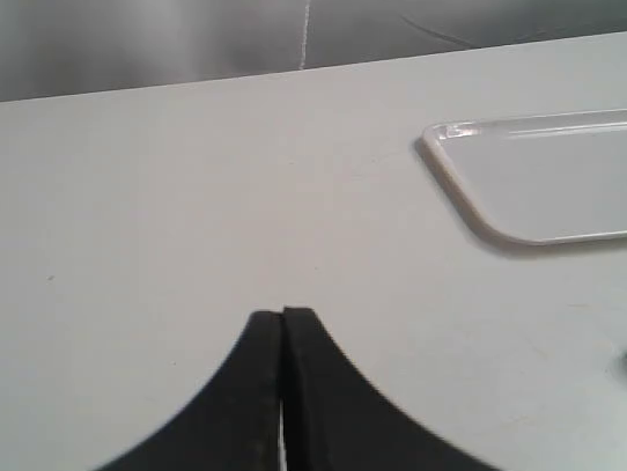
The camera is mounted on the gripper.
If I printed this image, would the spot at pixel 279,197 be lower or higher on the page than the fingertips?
higher
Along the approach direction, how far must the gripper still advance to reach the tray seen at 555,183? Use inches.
12.7
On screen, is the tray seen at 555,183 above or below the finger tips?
above
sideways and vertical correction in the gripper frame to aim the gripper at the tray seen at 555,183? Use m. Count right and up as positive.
(+0.213, -0.055)
